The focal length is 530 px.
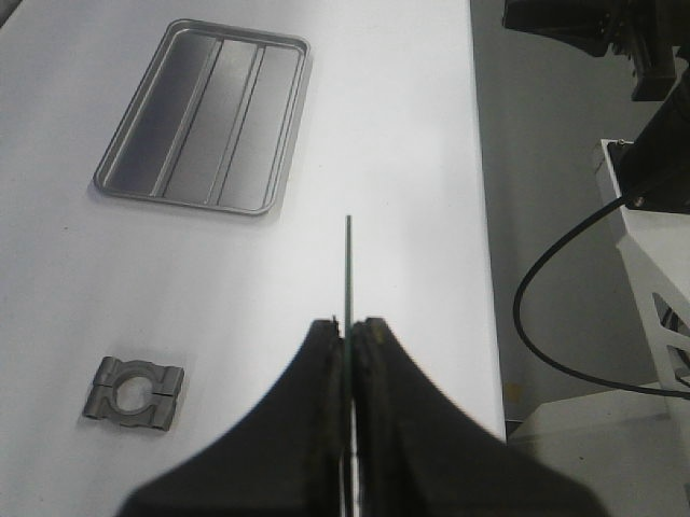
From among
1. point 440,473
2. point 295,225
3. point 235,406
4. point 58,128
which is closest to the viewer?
point 440,473

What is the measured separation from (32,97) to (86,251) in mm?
184

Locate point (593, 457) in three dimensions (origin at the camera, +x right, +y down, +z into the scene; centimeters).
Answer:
(33.0, 29.7, 71.1)

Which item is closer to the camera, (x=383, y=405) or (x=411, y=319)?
(x=383, y=405)

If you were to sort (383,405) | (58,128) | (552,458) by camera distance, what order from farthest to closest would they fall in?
(552,458), (58,128), (383,405)

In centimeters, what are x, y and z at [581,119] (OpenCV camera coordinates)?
(71.1, -35.0, 160.7)

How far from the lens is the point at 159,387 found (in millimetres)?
337

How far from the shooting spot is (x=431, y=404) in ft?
0.27

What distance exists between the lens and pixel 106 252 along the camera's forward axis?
1.315 feet

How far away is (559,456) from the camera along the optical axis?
30.78 inches

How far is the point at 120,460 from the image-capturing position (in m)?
0.32

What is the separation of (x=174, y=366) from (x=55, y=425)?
7.6 centimetres

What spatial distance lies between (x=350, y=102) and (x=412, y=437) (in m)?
0.48

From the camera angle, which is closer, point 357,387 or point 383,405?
point 383,405

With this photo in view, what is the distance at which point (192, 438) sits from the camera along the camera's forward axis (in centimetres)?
33.2

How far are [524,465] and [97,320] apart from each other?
364 millimetres

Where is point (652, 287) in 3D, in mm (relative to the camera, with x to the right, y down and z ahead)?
(253, 43, 440)

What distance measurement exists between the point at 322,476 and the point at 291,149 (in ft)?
1.40

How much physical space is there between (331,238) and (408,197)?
0.08 m

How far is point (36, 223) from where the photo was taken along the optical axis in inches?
16.11

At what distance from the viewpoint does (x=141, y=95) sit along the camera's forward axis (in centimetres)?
49.0

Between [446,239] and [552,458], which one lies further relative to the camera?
[552,458]

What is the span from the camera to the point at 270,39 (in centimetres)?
55.8
